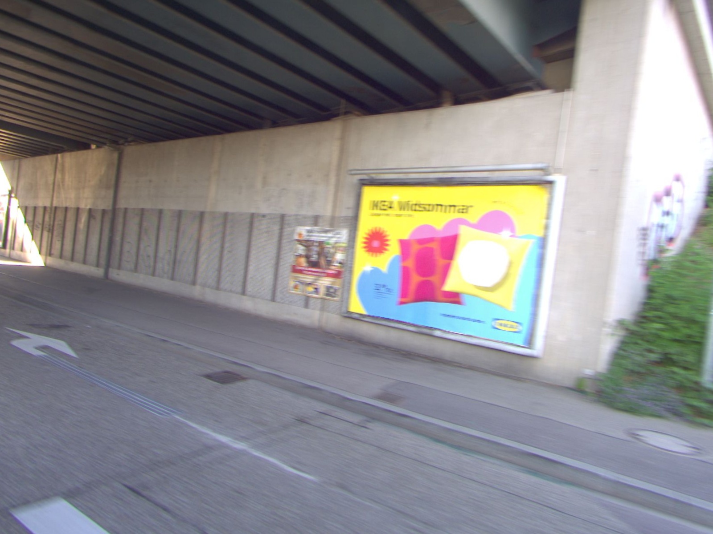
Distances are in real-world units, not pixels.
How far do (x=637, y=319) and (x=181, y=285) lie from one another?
11.1 m

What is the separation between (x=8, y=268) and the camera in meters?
16.2

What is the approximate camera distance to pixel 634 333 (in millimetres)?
7268

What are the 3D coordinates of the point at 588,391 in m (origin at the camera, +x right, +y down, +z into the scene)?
(3.40, 1.76, 6.46)

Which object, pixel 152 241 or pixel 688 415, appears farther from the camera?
pixel 152 241

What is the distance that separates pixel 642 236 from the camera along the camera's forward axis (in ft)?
24.2

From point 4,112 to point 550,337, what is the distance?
17578mm

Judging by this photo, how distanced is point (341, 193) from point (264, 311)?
10.9 feet

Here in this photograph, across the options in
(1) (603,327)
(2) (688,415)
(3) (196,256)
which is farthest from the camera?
(3) (196,256)

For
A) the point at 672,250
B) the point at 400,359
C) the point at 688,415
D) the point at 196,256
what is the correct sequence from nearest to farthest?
the point at 688,415, the point at 400,359, the point at 672,250, the point at 196,256

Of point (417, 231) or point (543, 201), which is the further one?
point (417, 231)

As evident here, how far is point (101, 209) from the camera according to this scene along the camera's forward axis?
15.6 meters

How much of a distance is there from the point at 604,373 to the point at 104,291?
12065 mm

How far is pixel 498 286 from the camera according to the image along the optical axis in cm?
723

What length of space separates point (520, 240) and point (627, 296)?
1.86m

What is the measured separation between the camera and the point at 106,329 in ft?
26.2

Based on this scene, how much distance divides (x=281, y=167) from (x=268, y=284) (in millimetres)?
2721

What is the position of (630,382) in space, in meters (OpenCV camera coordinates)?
(4.04, 1.65, 6.49)

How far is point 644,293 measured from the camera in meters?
7.88

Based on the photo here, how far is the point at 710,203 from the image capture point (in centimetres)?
1182

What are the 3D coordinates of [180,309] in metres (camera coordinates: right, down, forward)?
(-4.25, 0.97, 10.52)

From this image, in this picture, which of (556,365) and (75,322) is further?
(75,322)

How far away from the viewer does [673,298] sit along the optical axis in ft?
25.6
